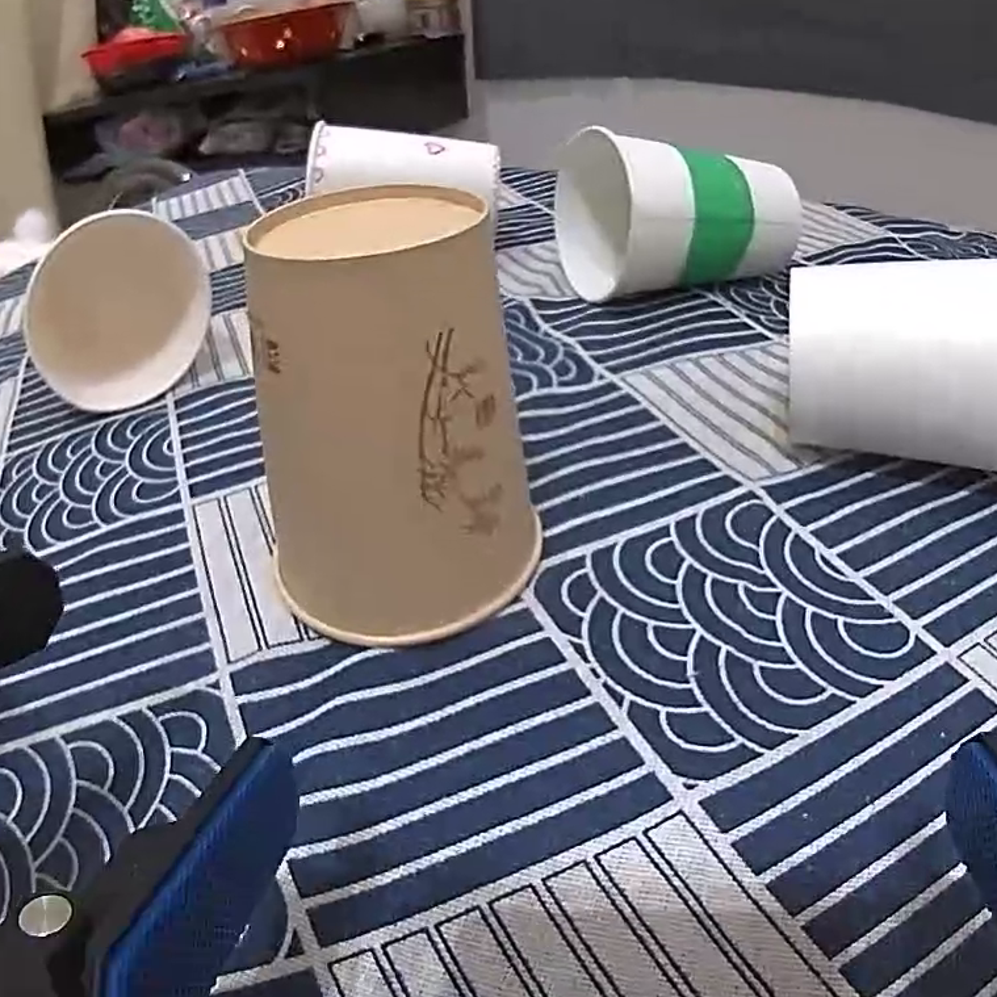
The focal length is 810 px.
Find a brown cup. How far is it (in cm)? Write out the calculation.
Location: (405, 524)
Edges: (260, 431), (513, 400)
Size in pixels = √((513 - 260)² + (431 - 400)²) = 255 px
True size ≈ 5.3 cm
Distance from the camera = focal length · true size / size in pixels = 810 · 5.3 / 255 = 16.8 cm
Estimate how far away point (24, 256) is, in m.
0.773
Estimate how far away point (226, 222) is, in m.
0.457
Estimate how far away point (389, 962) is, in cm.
11.7
